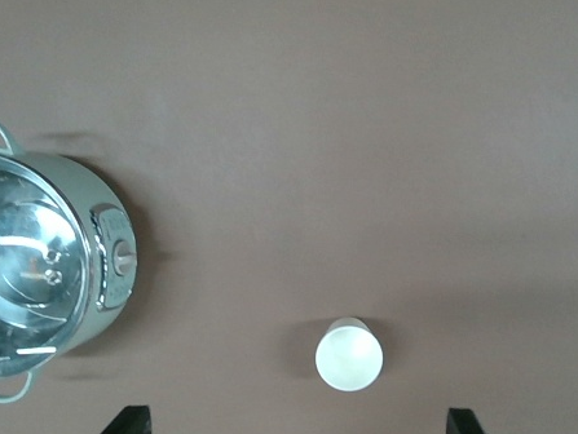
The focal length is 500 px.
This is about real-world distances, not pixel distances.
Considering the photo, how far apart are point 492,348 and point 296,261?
0.282 m

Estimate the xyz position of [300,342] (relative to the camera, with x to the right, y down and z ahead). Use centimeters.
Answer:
(1.6, 16.7, 65.7)

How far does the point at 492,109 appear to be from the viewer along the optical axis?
61.6 centimetres

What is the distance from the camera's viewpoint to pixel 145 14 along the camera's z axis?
2.137 feet

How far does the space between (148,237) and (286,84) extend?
0.869 feet

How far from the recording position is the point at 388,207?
2.086ft

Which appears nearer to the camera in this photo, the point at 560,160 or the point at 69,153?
the point at 560,160

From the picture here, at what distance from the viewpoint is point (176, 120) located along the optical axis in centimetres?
65.6

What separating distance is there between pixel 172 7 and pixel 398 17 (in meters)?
0.280

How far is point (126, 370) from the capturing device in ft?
2.238

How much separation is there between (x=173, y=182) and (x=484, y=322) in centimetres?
44.2

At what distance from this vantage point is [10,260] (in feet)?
1.897

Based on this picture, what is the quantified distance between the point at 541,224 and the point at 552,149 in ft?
0.314

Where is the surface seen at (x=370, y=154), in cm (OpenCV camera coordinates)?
(10.4, -7.9, 63.4)

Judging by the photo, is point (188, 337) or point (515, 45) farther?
point (188, 337)

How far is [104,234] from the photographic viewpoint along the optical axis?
56.5cm

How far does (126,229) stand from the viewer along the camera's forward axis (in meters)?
0.613

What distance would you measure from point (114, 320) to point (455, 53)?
1.836 ft

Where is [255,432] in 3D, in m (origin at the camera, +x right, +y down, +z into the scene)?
(-0.046, 0.293, 0.670)

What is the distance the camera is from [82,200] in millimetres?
562
